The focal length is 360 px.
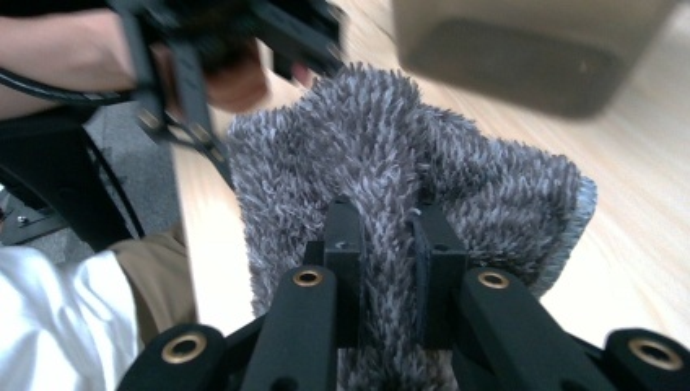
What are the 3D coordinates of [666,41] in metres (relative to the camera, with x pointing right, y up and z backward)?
(0.315, 0.151, -0.345)

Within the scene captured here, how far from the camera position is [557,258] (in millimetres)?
96

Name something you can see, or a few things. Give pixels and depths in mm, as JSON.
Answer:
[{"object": "container", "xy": [529, 49], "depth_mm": 273}]

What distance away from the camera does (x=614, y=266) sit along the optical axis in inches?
8.69

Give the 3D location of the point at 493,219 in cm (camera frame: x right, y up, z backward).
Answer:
(3.9, -0.6, -9.3)

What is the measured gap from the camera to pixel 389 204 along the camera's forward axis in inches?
3.41

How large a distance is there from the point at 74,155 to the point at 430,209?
0.45 meters

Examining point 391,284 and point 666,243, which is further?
point 666,243

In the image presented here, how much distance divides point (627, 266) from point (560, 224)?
0.18m

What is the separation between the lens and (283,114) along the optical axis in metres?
0.10

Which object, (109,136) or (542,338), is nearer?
(542,338)

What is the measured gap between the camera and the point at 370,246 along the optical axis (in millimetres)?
85

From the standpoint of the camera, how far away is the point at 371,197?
89mm

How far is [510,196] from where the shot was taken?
0.301 feet

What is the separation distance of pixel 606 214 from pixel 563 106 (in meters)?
0.10

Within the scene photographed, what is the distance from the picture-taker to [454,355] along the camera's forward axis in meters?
0.08

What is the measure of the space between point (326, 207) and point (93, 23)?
0.819ft
